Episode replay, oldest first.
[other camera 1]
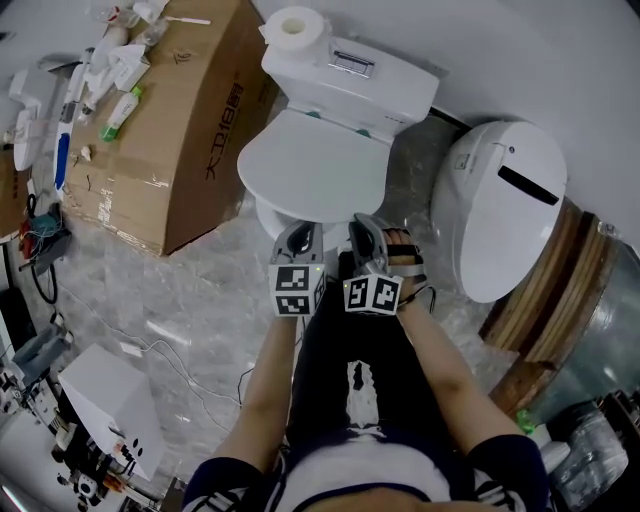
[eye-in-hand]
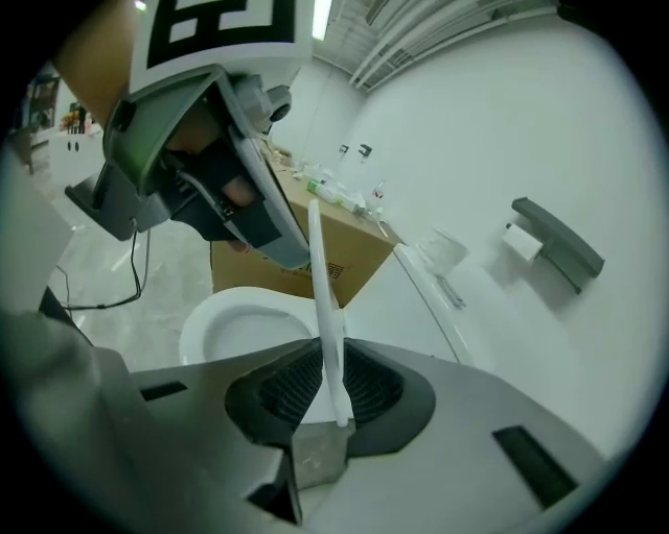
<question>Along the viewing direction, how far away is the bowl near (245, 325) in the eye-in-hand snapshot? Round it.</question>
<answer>It's 14 inches away.</answer>
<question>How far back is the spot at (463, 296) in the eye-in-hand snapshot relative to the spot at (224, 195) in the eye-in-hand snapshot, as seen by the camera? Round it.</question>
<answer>It's 15 inches farther away.</answer>
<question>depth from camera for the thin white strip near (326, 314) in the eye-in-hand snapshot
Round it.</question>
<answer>5 inches, roughly.</answer>
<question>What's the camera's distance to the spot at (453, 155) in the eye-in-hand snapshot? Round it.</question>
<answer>It's roughly 22 inches from the lens.</answer>
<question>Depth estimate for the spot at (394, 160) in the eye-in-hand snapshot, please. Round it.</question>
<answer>The spot at (394, 160) in the eye-in-hand snapshot sits about 40 inches away.</answer>
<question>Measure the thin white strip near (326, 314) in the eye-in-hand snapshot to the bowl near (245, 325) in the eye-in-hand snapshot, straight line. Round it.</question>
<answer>Around 14 inches, point to point.</answer>
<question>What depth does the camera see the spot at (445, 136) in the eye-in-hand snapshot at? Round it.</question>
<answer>Looks like 24 inches.</answer>
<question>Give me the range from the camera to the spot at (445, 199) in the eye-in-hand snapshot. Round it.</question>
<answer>Roughly 23 inches from the viewpoint.</answer>
